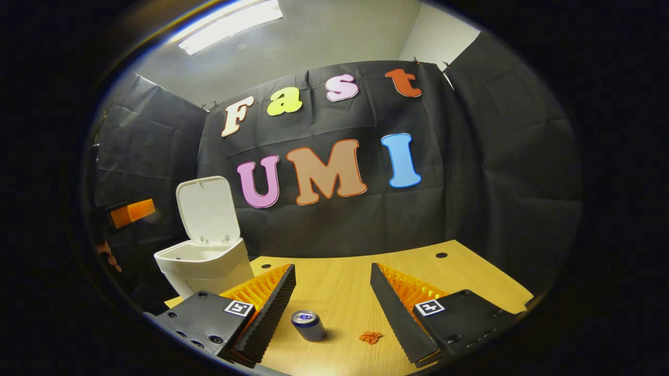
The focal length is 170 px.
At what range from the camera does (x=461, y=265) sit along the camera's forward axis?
18.93 inches

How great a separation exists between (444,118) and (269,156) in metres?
0.999

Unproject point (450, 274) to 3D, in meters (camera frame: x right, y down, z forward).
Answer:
(0.438, 0.286, 0.447)

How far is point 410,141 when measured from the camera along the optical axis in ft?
2.400

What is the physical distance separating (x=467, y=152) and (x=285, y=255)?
3.956ft

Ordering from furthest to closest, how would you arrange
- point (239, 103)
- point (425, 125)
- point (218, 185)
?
point (239, 103) > point (425, 125) > point (218, 185)

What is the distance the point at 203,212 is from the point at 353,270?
60.8 centimetres

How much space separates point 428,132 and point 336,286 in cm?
91.5

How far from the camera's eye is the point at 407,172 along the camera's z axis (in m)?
0.750

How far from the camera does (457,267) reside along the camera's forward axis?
0.476m

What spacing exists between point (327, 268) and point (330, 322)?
1.214ft

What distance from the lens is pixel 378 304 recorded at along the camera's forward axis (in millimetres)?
413

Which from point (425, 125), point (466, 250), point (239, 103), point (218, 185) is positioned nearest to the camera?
point (218, 185)

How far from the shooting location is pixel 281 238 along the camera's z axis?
906 mm

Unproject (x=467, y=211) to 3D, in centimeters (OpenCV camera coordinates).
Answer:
(74.1, 4.1, 69.3)

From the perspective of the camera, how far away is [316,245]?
872mm

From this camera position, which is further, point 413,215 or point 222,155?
point 222,155

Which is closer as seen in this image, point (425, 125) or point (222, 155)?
point (425, 125)

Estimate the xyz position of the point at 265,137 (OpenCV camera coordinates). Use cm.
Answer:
(-35.7, -44.0, 87.6)

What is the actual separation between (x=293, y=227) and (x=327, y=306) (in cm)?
52.6

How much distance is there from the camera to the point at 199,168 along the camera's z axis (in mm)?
935

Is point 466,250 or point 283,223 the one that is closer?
point 466,250

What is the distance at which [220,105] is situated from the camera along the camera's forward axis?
0.882 metres
